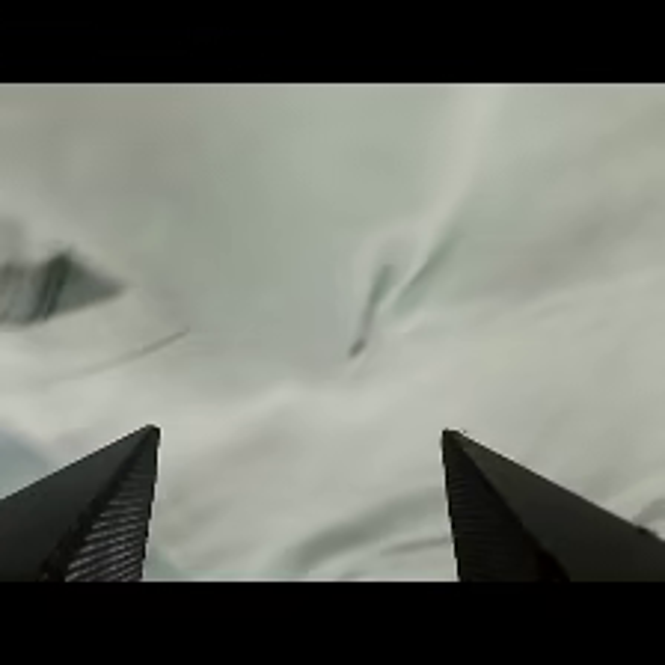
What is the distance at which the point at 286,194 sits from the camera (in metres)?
0.183

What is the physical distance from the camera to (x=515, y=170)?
7.43 inches

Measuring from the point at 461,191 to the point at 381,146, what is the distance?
27 millimetres

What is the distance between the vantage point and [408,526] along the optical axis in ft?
0.938

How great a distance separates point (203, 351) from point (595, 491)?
6.91 inches

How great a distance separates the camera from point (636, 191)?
19.7 cm

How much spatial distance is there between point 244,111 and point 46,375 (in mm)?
98

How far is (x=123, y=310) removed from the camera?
199 millimetres

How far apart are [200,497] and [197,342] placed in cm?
7.1

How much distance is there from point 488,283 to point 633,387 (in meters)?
0.080

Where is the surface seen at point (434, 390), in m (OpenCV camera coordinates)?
(0.041, 0.015, 0.235)

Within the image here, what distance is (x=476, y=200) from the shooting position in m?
0.193

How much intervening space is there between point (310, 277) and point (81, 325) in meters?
0.065

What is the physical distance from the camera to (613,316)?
0.227 meters

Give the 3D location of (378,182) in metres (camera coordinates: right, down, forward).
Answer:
(0.018, -0.042, 0.185)

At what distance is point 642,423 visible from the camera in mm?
264

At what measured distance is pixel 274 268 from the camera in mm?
197

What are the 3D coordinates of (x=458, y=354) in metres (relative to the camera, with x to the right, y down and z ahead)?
(0.048, 0.003, 0.229)
